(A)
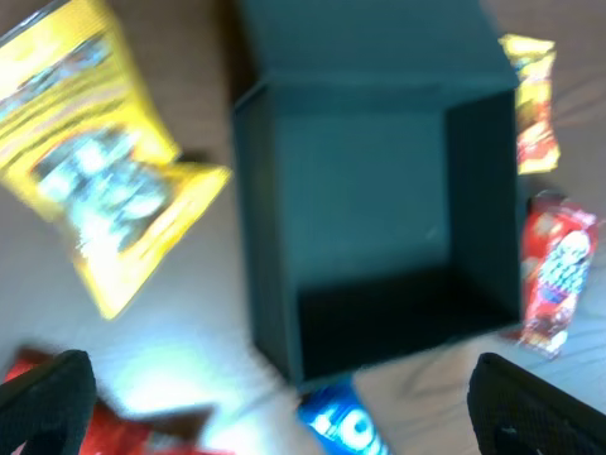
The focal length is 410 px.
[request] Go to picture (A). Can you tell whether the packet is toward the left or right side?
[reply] Left
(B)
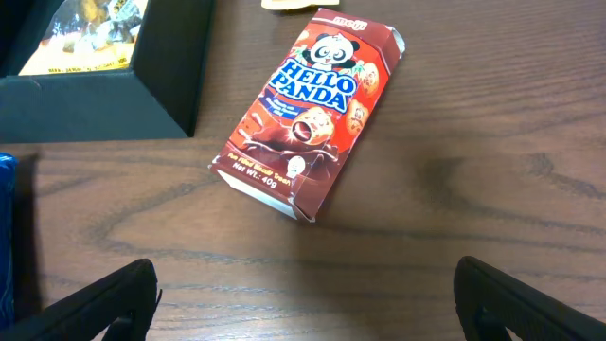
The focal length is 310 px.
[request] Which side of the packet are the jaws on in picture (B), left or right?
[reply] Right
